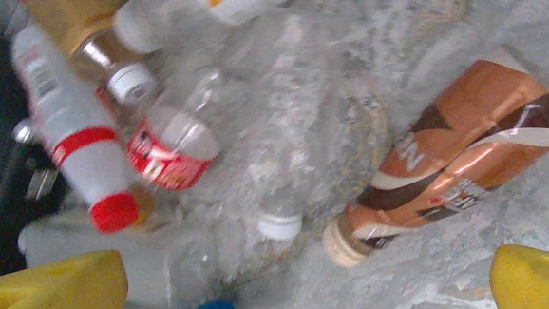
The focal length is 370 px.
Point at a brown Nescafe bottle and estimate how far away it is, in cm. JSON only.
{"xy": [497, 120], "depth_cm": 17.4}
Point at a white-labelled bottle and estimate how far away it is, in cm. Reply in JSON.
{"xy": [74, 125], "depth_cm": 28.4}
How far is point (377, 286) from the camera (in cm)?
26.5
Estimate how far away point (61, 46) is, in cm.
28.7
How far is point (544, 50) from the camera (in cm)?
21.7
